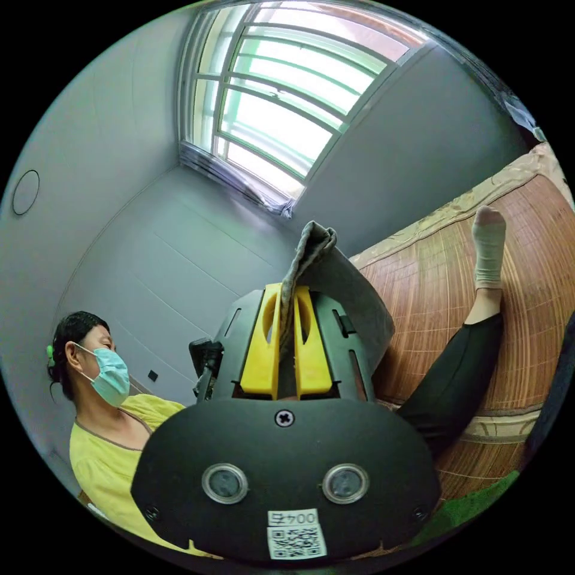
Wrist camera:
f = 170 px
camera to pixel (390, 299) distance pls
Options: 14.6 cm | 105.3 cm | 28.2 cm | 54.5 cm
54.5 cm
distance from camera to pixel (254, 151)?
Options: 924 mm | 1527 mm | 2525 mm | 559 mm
1527 mm
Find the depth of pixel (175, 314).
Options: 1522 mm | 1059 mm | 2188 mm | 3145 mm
1522 mm
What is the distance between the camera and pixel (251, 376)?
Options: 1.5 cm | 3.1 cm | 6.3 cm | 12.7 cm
6.3 cm
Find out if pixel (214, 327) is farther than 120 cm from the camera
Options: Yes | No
Yes
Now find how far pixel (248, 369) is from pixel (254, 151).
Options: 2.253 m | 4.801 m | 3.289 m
2.253 m
